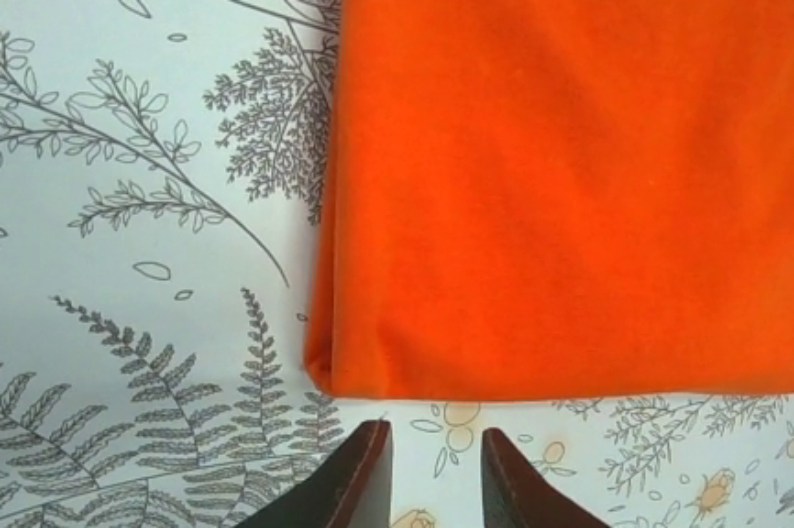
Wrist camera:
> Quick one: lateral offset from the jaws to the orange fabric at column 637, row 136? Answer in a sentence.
Measured left/right from the fingertips, the orange fabric sits 6 centimetres right.
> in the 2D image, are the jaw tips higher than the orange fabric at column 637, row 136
No.
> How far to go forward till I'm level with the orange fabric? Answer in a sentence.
For the fingertips to be even with the orange fabric, the arm must advance 9 centimetres.
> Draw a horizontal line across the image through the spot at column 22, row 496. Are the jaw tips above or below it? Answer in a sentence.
The jaw tips appear above the spot at column 22, row 496 in the image.
